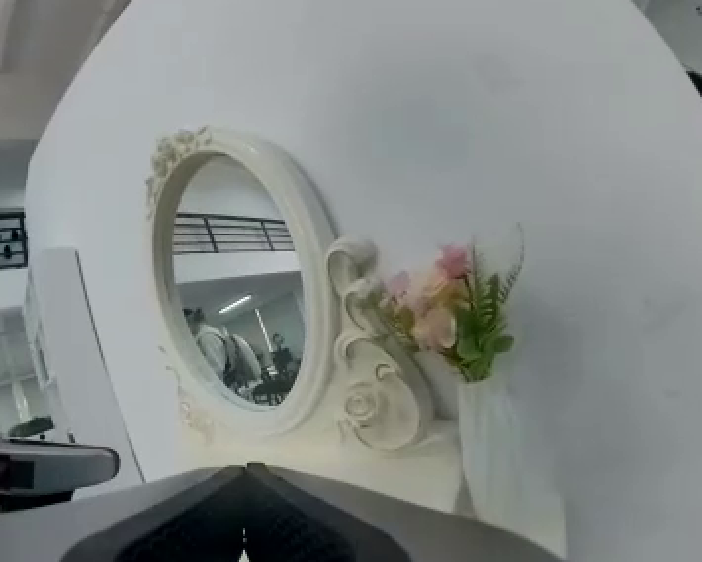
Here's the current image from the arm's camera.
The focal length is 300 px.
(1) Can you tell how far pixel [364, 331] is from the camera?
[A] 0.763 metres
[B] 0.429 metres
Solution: [B] 0.429 metres
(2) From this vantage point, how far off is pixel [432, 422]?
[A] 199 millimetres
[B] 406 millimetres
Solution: [B] 406 millimetres
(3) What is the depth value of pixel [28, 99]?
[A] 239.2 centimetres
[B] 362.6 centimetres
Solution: [A] 239.2 centimetres
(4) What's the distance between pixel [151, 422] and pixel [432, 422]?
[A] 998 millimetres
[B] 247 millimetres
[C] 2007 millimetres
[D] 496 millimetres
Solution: [A] 998 millimetres
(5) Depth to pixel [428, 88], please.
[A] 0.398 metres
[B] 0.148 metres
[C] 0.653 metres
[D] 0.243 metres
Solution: [A] 0.398 metres
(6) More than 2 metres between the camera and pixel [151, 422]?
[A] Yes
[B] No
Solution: [B] No
